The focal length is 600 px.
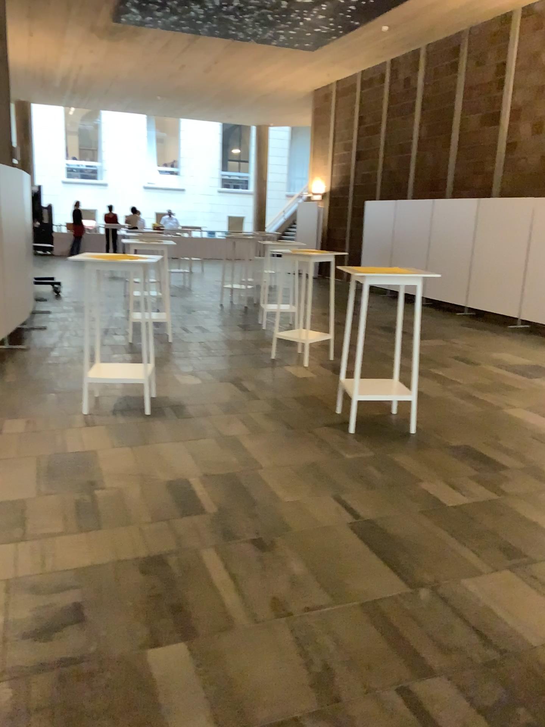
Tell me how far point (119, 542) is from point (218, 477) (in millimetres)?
856

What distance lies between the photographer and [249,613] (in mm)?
2385

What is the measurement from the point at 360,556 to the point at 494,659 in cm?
76

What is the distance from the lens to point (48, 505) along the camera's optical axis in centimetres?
318

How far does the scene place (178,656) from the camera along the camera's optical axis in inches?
84.5

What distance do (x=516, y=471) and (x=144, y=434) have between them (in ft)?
8.16

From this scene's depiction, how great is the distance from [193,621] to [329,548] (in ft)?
2.62

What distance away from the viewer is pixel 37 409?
4.66m

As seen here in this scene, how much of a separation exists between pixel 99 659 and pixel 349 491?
174cm

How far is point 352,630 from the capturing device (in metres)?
2.30

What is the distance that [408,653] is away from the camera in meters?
2.19

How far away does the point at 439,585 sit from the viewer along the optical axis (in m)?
2.62

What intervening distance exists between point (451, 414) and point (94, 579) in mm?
3245

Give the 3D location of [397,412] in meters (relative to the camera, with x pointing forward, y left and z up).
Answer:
(4.88, -1.00, -0.41)

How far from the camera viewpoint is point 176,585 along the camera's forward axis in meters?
2.55

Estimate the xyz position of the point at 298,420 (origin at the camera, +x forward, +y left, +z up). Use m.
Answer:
(4.62, -0.19, -0.45)

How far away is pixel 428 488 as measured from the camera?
3574 millimetres

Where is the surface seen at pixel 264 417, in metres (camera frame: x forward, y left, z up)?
(4.65, 0.07, -0.43)
